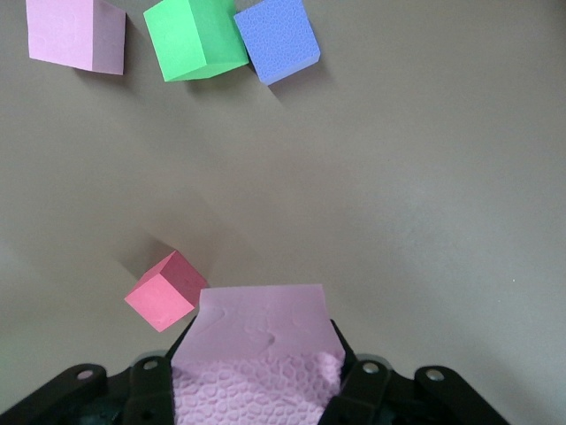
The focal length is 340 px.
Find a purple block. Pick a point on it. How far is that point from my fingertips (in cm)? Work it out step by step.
Where the fingertips would meet: at (264, 346), depth ≈ 16.4 cm
Purple block: at (276, 30), depth ≈ 30.3 cm
Forward = object depth - fingertip depth = 30.3 - 16.4 = 13.9 cm
Right of the fingertips ≈ 0.2 cm
Down from the fingertips ≈ -22.7 cm
Total distance = sqrt(forward^2 + right^2 + down^2) = sqrt(13.9^2 + 0.2^2 + (-22.7)^2) = 26.6 cm
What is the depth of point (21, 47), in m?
0.370
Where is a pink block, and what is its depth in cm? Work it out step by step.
Location: (165, 294)
Edge pixels: (143, 316), (192, 267)
Span in the image = sqrt((192 - 143)^2 + (316 - 267)^2) = 69 px
Actual span ≈ 7.9 cm
Distance = focal length * actual span / span in the image = 340 * 7.9 / 69 = 38.9 cm
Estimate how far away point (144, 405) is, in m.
0.087
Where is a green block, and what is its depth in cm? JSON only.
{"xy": [195, 34], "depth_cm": 28.9}
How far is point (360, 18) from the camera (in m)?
0.349
